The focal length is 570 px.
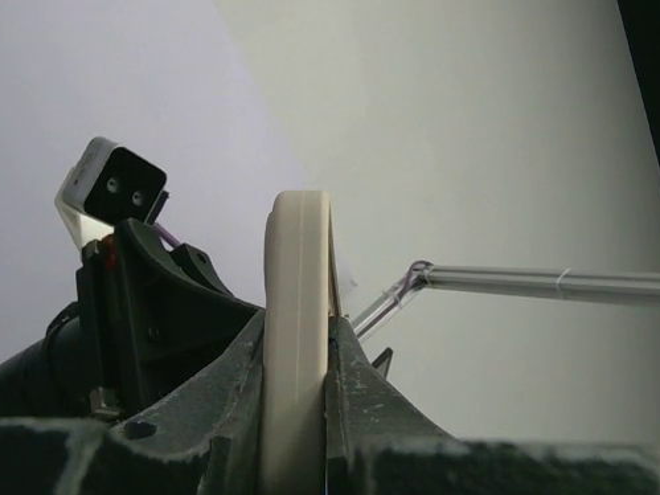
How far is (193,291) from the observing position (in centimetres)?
26.1

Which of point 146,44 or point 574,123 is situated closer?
point 146,44

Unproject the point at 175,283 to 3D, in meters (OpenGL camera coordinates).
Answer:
(-0.072, -0.017, -0.265)

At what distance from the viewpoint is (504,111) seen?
134.4 cm

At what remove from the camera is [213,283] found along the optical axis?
0.989 feet

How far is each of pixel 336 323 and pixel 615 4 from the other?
182.4 centimetres

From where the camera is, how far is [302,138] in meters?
1.026

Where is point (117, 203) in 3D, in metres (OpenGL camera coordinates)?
(-0.117, 0.024, -0.313)

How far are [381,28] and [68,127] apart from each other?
63.2 centimetres

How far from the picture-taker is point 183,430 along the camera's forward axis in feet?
0.244

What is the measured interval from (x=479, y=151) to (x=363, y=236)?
38.5 cm

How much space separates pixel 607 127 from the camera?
5.268 ft

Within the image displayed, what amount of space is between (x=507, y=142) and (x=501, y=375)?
1.811ft

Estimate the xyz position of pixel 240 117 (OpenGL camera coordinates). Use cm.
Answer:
(-14.6, 21.1, -92.9)

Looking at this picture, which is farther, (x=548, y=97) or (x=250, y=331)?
(x=548, y=97)

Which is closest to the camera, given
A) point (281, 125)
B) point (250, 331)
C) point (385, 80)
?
point (250, 331)

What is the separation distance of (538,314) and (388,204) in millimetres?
550

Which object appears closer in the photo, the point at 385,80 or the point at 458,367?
the point at 385,80

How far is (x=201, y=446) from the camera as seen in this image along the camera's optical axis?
2.53 inches

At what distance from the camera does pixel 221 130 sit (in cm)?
91.0

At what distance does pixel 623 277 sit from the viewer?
2.326ft

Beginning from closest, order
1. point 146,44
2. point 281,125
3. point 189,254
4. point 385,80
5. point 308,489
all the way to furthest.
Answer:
1. point 308,489
2. point 189,254
3. point 146,44
4. point 281,125
5. point 385,80

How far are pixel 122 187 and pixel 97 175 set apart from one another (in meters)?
0.015
